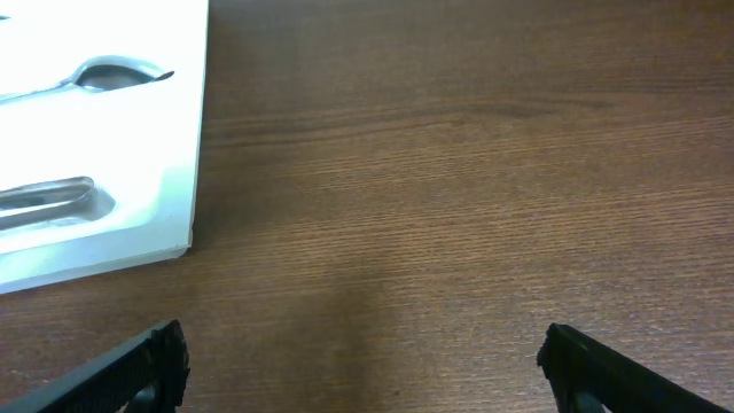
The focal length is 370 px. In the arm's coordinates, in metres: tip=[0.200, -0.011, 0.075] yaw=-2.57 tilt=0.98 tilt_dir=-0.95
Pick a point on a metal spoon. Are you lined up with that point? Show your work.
Metal spoon: at (106, 73)
Where the gripper would land if lowered vertically: (378, 383)
Error right in the image ≈ -0.201 m
Error up in the image ≈ 0.207 m
Image right, in the arm's axes = (cos(yaw), sin(yaw)) = (cos(-2.57), sin(-2.57)) = (-0.841, -0.541)
Image up, in the arm's axes = (-sin(yaw), cos(yaw)) = (0.541, -0.841)
Move = error right × image right + error up × image up = -0.201 × (-0.841, -0.541) + 0.207 × (0.541, -0.841) = (0.281, -0.065) m
Target = tip + move = (0.200, -0.011) + (0.281, -0.065) = (0.481, -0.076) m
Length of the move = √(0.281² + (-0.065)²) = 0.288 m
Lined up (within 0.02 m)? 0.288 ≥ 0.02, so no
